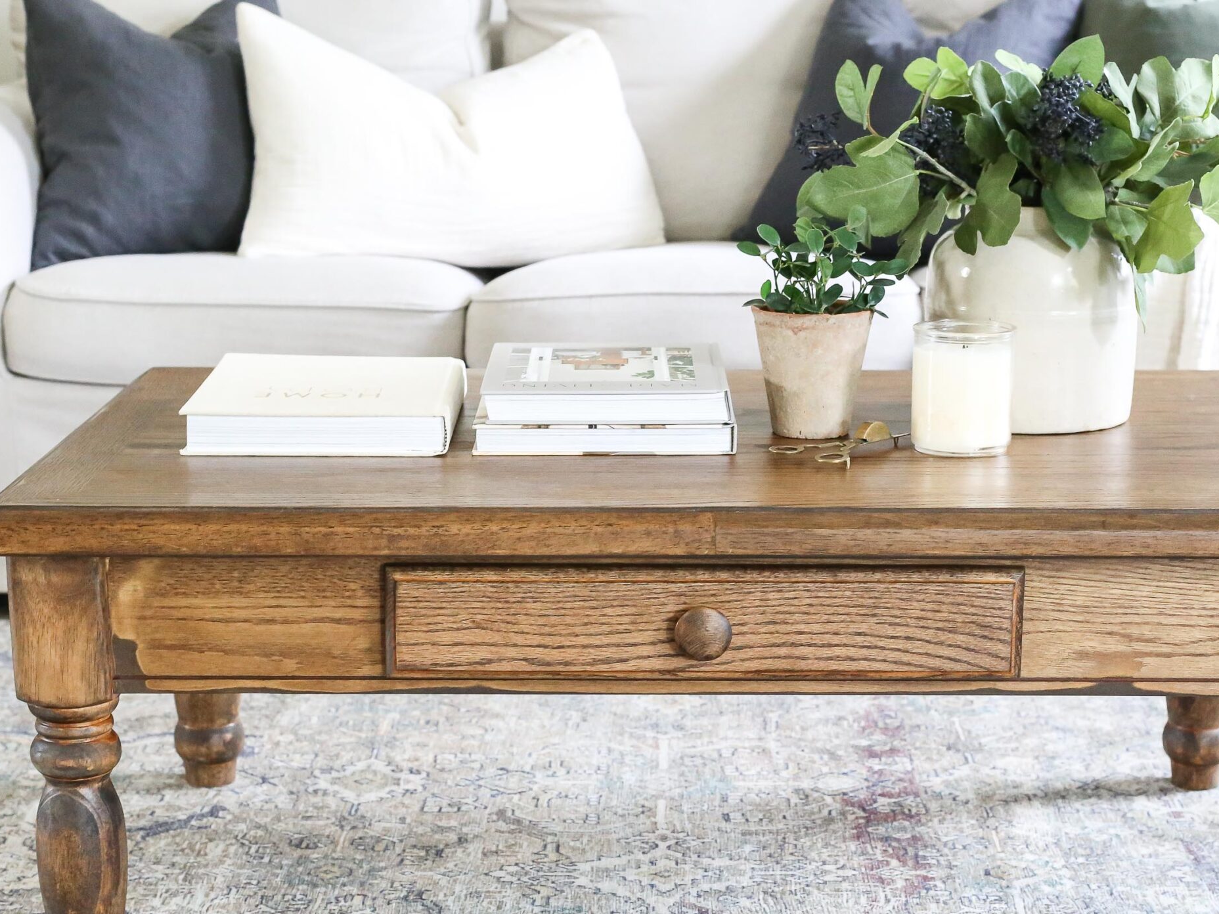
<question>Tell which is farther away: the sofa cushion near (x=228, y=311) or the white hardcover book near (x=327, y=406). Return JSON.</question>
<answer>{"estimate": "sofa cushion"}</answer>
